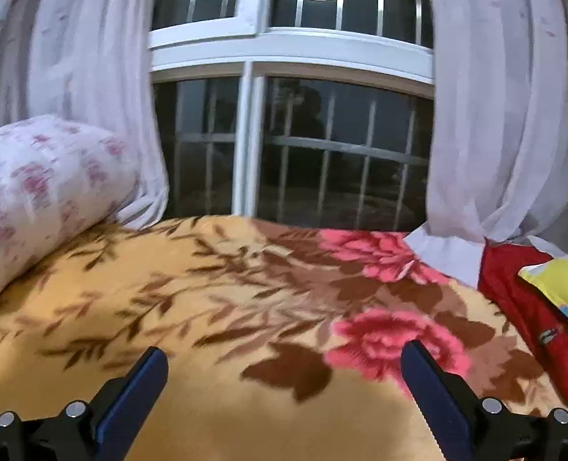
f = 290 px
The range from the camera to pixel 212,206 is 0.855 metres.
Looking through the camera, pixel 363,26 is about 0.622 metres away.
The depth at pixel 190,460 is 0.166 metres.
Between pixel 324,189 and pixel 513,275, the greater distance from the camera belongs to pixel 324,189.
Weighing pixel 342,169 against pixel 328,369 for camera distance, the nearer is pixel 328,369.
Pixel 513,275 and pixel 363,26 are 0.703 metres apart.
